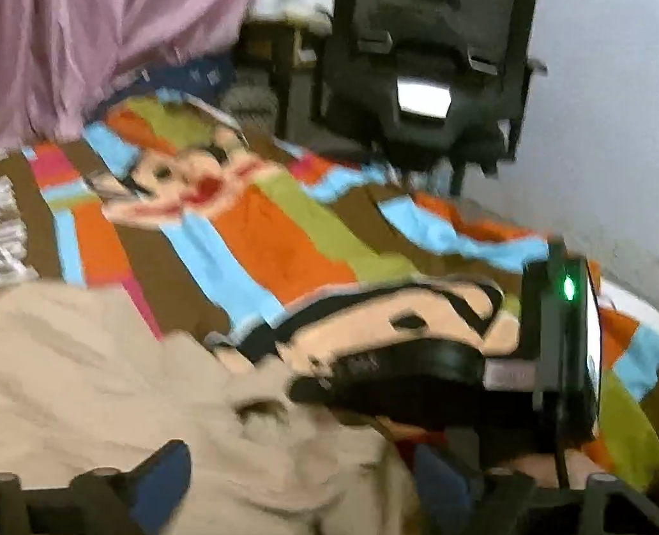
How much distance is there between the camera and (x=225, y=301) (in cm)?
48.1

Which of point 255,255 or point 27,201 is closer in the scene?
point 255,255

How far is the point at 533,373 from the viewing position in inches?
6.67

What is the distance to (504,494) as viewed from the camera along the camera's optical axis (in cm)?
8.3

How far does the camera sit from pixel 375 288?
50.4 centimetres

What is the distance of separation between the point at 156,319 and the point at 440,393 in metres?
0.34

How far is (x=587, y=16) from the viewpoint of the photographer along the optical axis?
5.362ft

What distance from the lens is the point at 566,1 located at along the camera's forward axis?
167.5 centimetres

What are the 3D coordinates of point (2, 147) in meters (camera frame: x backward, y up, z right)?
(-1.035, 0.360, -0.872)

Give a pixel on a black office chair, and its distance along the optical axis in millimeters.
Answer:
[433, 38], 944 millimeters

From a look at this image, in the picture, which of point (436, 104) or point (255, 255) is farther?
point (436, 104)

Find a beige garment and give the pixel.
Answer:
(75, 390)

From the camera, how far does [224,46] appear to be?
1399 millimetres

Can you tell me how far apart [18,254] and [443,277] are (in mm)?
568

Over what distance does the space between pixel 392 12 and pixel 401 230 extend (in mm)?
607

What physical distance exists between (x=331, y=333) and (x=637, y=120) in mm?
1873

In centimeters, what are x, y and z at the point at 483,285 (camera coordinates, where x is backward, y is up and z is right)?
(-49.1, -1.6, 16.6)

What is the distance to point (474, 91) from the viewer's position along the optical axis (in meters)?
0.99

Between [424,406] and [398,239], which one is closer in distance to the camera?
[424,406]
